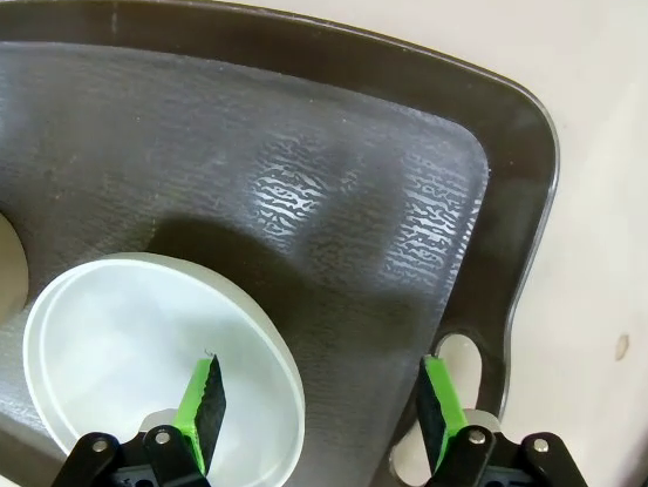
the bowl near column 132, row 335 distance from lens: 0.155 m
the bowl near column 132, row 335 → pixel column 393, row 44 length: 0.146 m
viewer distance to pixel column 47, row 80: 0.163 m
point-to-point distance pixel column 556, row 413–pixel column 361, row 366: 0.117 m
